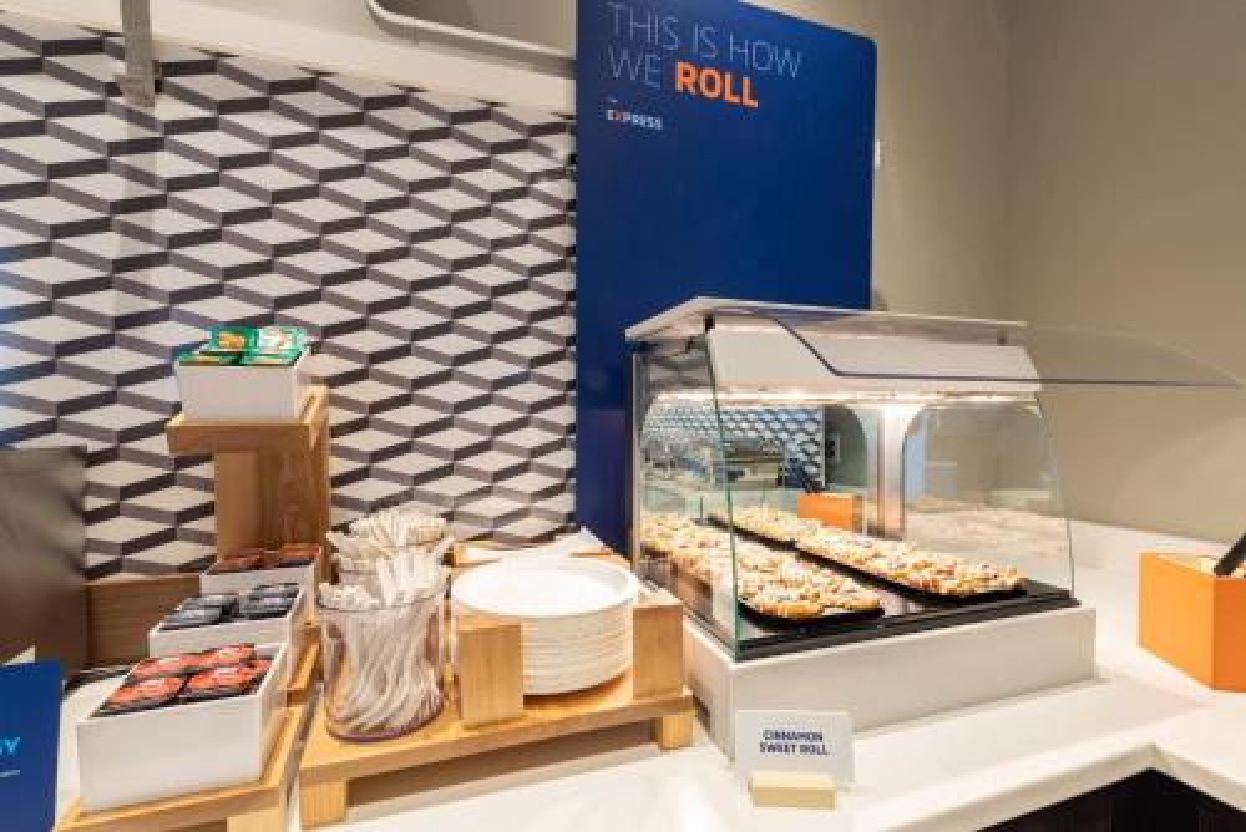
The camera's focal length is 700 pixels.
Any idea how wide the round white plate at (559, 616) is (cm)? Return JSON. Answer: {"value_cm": 21.1}
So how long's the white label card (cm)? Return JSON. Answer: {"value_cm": 12.1}
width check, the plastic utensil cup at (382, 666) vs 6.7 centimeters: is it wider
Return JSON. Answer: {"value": true}
